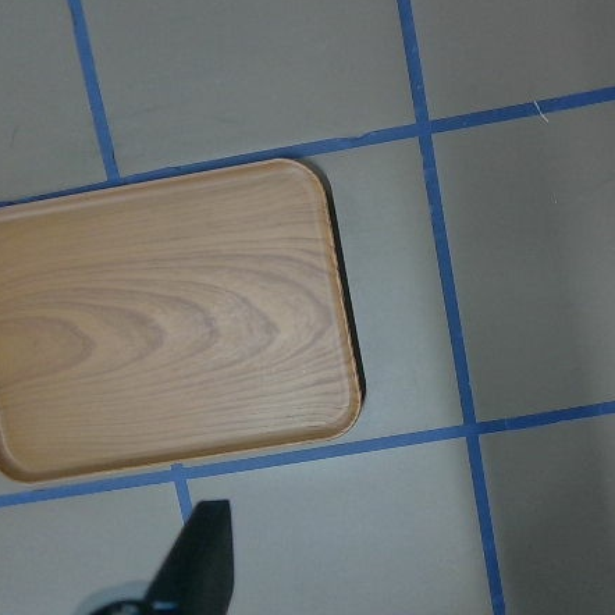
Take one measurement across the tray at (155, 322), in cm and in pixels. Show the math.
Physical size ≈ 22.2 cm
Edges: (127, 187), (173, 460)
Size in the image = √((173 − 127)² + (460 − 187)²) = 277 px
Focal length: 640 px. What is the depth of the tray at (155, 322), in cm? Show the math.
Depth = focal length × physical size ÷ size in the image = 640 × 22.2 ÷ 277 = 51.3 cm
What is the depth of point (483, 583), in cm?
53.2
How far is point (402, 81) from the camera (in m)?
0.481
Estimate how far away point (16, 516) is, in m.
0.538
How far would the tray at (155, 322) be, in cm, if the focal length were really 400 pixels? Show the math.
Depth = focal length × physical size ÷ size in the image = 400 × 22.2 ÷ 277 = 32.1 cm
